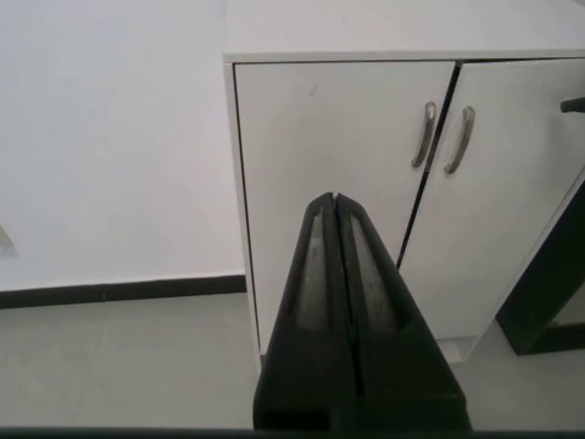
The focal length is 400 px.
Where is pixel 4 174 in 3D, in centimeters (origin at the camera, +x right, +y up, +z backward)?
(-51.6, 7.9, -72.2)

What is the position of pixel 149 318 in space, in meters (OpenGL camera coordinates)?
(-0.342, -0.238, -0.956)

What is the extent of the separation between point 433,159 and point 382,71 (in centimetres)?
14.1

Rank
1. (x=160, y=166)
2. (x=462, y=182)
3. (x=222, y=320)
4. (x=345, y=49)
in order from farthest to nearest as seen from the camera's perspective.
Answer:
1. (x=222, y=320)
2. (x=160, y=166)
3. (x=462, y=182)
4. (x=345, y=49)

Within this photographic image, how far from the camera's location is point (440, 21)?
17.43 inches

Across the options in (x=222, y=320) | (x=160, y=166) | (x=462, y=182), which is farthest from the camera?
(x=222, y=320)

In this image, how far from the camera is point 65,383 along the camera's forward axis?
855 mm

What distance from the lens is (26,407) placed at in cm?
82.2

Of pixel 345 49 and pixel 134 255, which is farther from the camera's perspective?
pixel 134 255

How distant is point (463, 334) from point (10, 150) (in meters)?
0.917

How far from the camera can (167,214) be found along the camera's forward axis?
0.819 metres

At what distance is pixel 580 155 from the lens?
50.5 centimetres

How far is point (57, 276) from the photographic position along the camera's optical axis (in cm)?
91.0

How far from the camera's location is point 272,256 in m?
0.546

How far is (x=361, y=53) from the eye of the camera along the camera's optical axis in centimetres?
36.8

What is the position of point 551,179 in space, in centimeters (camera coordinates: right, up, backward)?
(35.1, 5.4, -52.7)

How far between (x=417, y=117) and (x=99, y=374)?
2.748 ft

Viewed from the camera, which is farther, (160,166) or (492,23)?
(160,166)

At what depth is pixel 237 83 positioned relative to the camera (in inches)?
14.49

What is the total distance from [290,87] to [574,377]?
95.3 centimetres

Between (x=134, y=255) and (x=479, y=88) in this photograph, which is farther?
(x=134, y=255)

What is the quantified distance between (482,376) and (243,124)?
0.813 metres

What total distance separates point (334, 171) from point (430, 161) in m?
0.122
